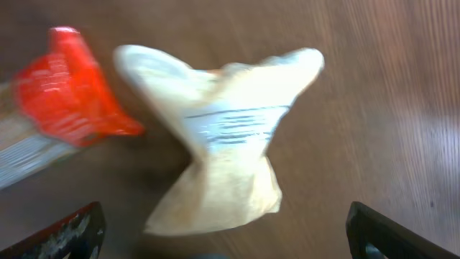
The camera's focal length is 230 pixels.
Suppose two copies of the red-ended packet at pixel (61, 111) slid sideways at the same speed in opposite directions. Which way, right or left, is the one that exits the photo last going?
=> right
If a tool sits on the left side of the red-ended packet at pixel (61, 111) in the camera's view and pushes it sideways, will the red-ended packet at pixel (61, 111) move away from the gripper?
=> no
